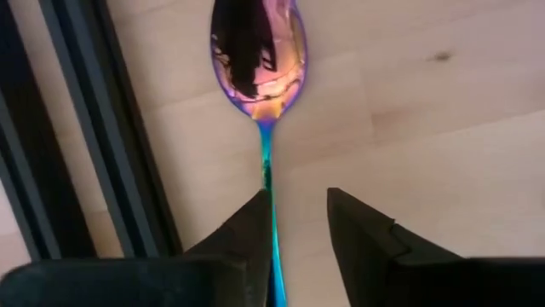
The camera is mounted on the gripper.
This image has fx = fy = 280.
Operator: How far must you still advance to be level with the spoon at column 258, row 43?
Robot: Roughly 3.5 cm ahead of the tips.
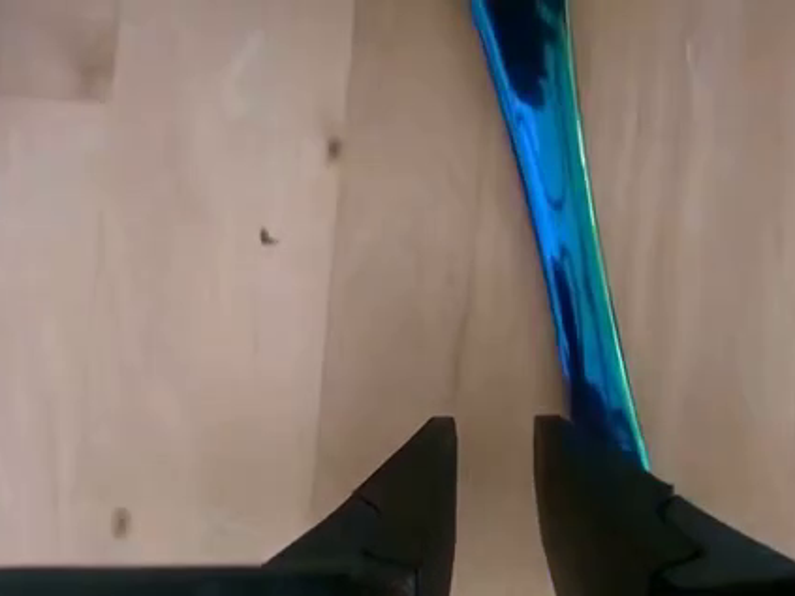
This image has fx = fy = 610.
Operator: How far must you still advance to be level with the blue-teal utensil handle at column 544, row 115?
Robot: Roughly 3.3 cm ahead of the tips.
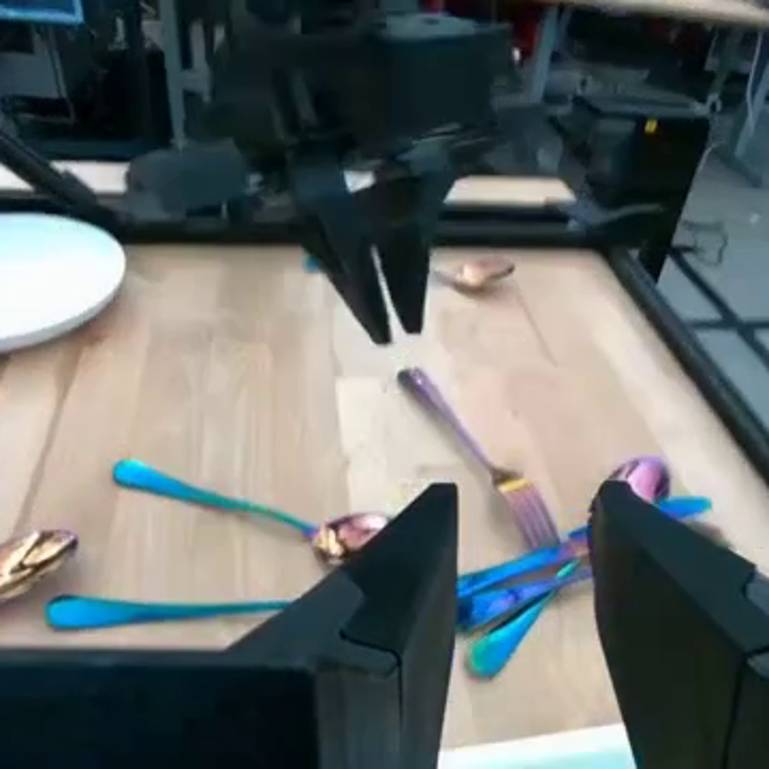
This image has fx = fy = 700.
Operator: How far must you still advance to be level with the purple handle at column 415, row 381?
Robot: Roughly 41.2 cm ahead of the tips.
